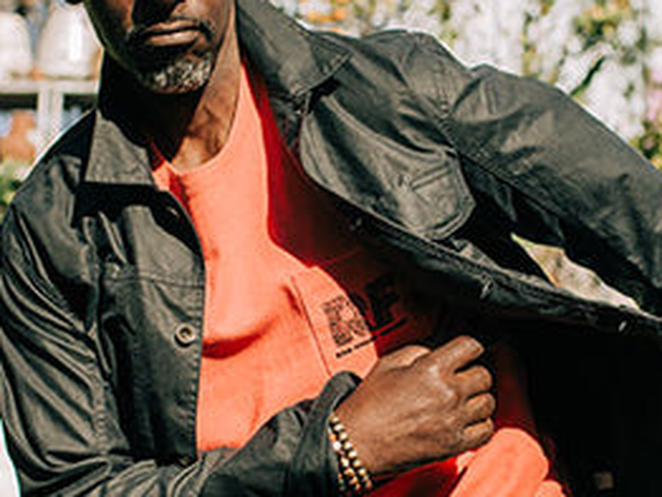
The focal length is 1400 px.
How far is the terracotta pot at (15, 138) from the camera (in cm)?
742.6
